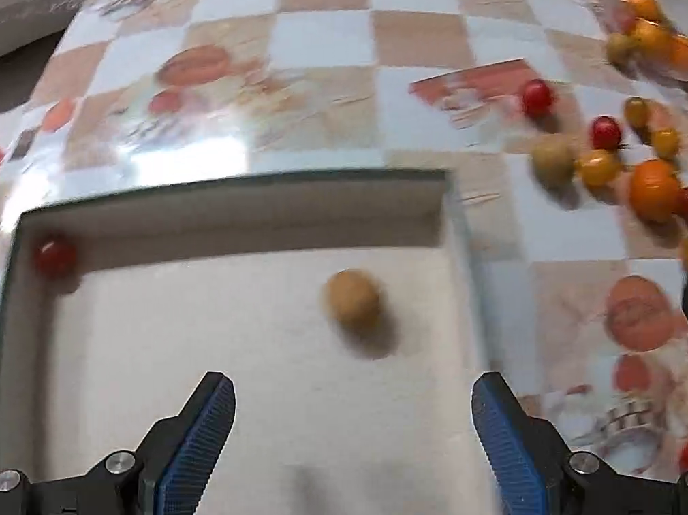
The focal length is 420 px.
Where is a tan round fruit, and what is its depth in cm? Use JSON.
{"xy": [354, 296], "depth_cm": 16.1}
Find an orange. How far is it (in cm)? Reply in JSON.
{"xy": [653, 186], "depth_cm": 18.2}
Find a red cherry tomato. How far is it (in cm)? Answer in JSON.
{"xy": [536, 94], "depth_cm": 20.9}
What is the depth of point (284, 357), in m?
0.171
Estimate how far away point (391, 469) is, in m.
0.155
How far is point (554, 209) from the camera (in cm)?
20.2
